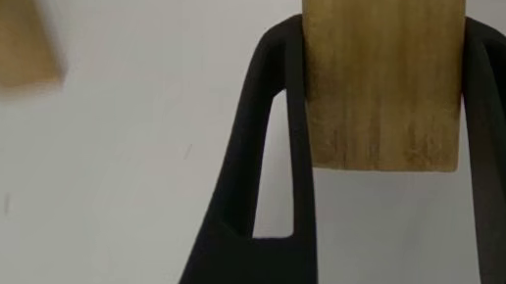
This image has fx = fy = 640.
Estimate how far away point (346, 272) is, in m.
0.204
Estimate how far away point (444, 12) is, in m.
0.109
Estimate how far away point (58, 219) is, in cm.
21.3
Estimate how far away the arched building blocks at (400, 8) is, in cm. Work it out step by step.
True size: about 2.8 cm
Edge pixels: (302, 8), (465, 8)
Size in pixels = 465 - 302 = 163 px
Distance = focal length * true size / size in pixels = 640 * 2.8 / 163 = 11.0 cm
